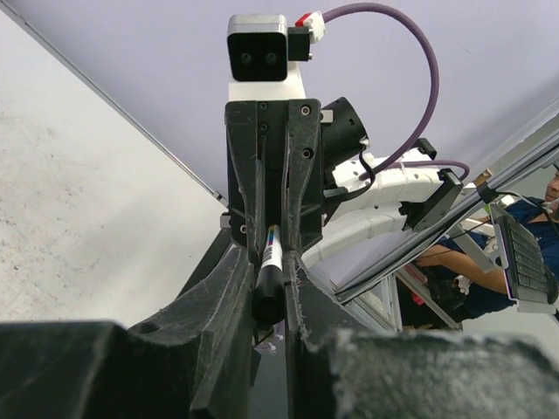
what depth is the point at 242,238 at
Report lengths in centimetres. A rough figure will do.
27 centimetres

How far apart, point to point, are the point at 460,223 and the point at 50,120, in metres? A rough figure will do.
0.82 metres

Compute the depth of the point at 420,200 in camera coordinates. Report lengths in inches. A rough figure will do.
21 inches

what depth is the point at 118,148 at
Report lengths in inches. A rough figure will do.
27 inches

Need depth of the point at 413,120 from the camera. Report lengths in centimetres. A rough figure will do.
75 centimetres

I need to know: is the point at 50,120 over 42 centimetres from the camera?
Yes

